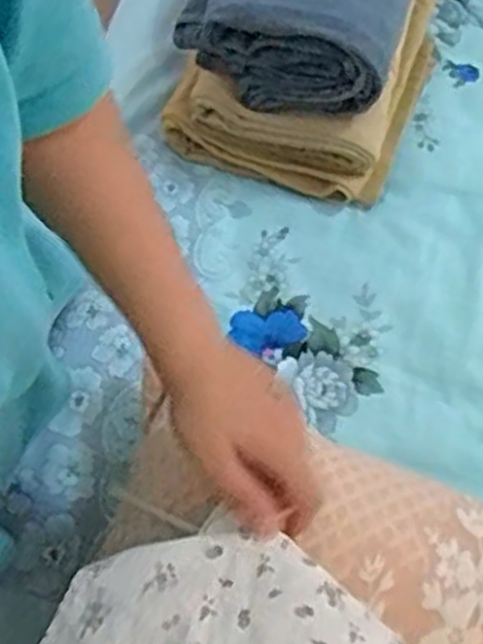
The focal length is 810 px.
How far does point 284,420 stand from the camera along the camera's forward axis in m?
0.48

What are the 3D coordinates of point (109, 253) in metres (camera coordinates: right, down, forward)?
(-0.074, -0.039, 0.457)

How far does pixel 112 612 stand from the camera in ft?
1.47

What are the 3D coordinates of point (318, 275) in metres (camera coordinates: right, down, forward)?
(0.075, -0.046, 0.776)

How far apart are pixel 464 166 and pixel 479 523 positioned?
0.41 m

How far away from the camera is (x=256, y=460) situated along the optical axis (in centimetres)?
46.7

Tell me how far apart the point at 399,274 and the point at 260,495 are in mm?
375

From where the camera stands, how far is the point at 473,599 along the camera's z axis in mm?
510

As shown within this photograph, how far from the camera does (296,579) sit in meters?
0.46

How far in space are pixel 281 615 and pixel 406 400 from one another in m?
0.35

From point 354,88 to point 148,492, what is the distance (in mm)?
385

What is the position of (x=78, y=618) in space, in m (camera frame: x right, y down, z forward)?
(-0.085, 0.155, 0.451)

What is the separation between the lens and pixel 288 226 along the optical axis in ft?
2.60

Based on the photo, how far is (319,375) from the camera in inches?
29.45

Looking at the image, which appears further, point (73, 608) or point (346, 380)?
point (346, 380)

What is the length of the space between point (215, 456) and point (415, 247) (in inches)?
16.01

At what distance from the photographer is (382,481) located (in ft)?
1.82

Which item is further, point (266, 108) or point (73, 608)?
point (266, 108)

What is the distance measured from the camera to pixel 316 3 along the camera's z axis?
2.174 ft

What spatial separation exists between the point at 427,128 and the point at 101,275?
497 millimetres
